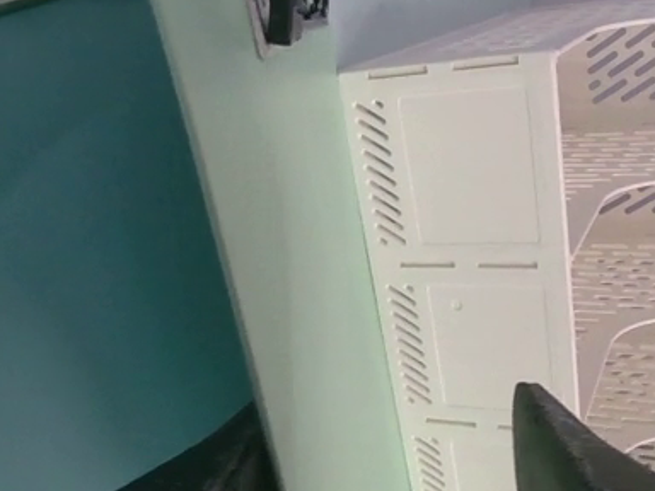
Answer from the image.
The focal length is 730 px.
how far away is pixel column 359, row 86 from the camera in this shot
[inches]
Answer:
Around 11.7 in.
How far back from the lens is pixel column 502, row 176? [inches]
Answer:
Roughly 11.1 in.
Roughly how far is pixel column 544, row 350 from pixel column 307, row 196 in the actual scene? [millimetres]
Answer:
Just about 122 mm.
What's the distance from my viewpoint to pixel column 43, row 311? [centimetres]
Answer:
17.5 cm or so.
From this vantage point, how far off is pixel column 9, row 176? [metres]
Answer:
Somewhere near 0.165 m.
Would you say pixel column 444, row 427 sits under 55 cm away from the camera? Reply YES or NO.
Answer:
YES
